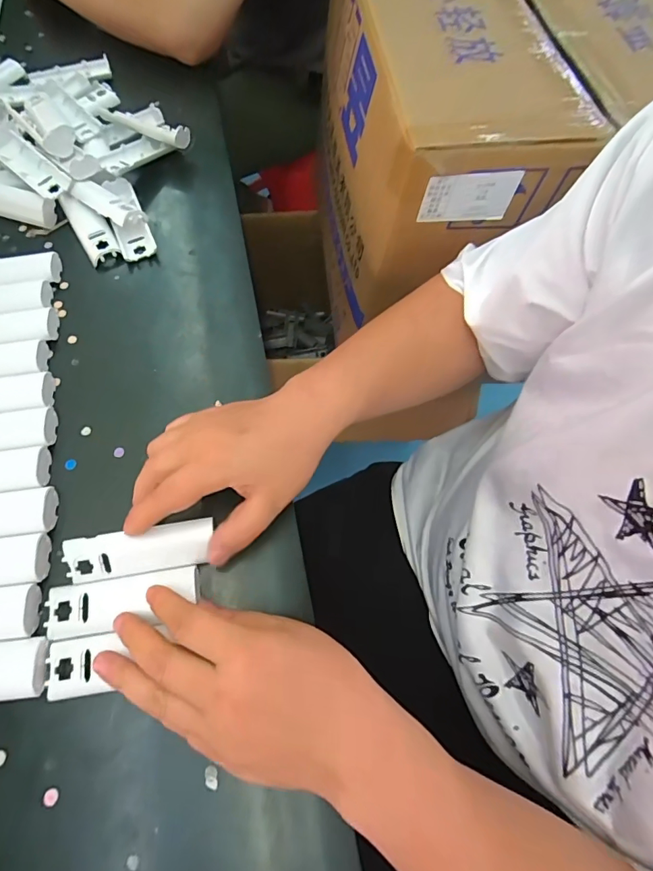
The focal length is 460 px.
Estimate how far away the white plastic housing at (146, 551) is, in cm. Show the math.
Edge pixels: (62, 560), (212, 535)
True size ~ 10.7 cm
Size in the image = sqrt((212 - 62)**2 + (560 - 535)**2) = 152 px
Depth = focal length * true size / size in the image = 460 * 10.7 / 152 = 32.4 cm
